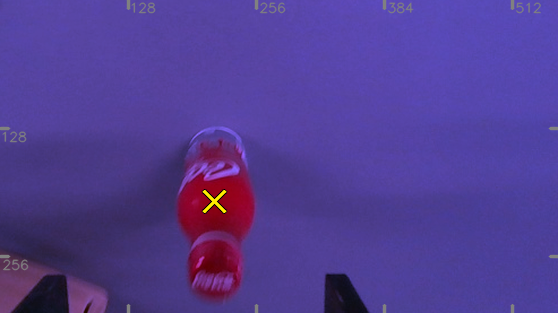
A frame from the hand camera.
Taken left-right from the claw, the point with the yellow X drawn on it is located 6mm to the right.
